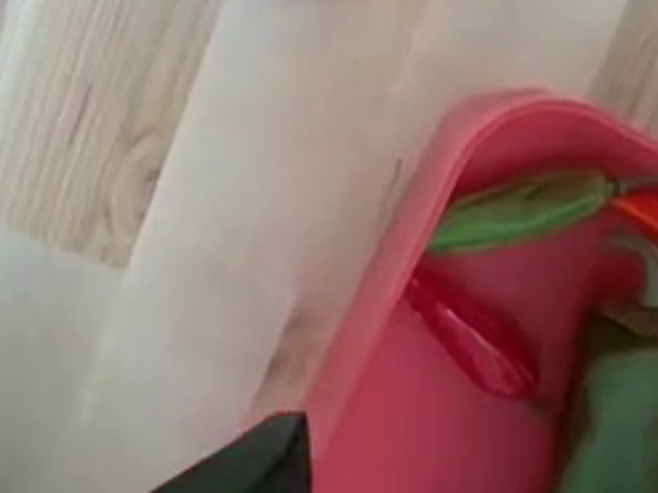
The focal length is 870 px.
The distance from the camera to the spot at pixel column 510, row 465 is 24.7 cm.
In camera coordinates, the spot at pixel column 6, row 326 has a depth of 23.6 cm.
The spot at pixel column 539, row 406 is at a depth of 24.0 cm.
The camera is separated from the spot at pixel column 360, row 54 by 21.2 cm.
